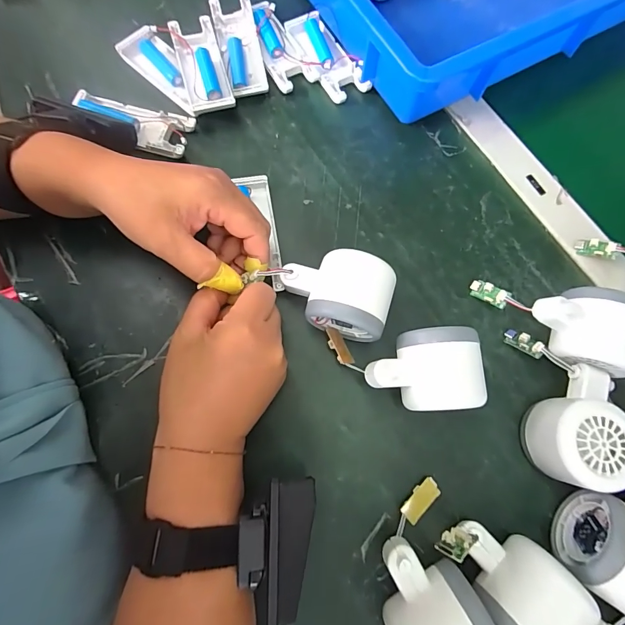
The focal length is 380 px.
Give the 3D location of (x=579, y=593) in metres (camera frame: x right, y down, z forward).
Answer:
(0.155, 0.162, 0.218)

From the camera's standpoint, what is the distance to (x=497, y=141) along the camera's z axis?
1.133ft

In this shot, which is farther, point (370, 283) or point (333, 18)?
point (333, 18)

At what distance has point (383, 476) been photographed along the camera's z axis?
286 mm

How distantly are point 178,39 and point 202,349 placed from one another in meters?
0.301

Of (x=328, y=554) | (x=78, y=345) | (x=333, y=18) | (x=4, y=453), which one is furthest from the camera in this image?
(x=333, y=18)

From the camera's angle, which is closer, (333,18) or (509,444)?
(509,444)

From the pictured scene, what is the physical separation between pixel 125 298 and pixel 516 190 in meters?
0.357

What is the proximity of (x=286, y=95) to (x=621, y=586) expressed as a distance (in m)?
0.458

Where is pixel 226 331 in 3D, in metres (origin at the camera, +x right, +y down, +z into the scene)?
(-0.052, 0.010, 0.241)

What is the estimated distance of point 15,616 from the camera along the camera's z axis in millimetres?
192

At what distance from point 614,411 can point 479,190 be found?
210mm

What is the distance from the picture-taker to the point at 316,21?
36.3 cm

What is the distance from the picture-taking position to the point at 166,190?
0.804 ft

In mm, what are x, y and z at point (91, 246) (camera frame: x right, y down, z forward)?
(-188, -58, 335)

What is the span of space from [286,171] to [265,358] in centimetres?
18.6

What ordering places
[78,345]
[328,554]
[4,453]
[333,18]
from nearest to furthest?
[4,453]
[328,554]
[78,345]
[333,18]

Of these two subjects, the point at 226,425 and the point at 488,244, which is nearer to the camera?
the point at 226,425

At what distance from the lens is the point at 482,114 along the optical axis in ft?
1.150

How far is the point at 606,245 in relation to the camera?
1.013ft

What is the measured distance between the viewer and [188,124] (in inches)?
13.36

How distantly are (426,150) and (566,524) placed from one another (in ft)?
1.068

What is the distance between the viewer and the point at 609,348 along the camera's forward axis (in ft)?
0.836
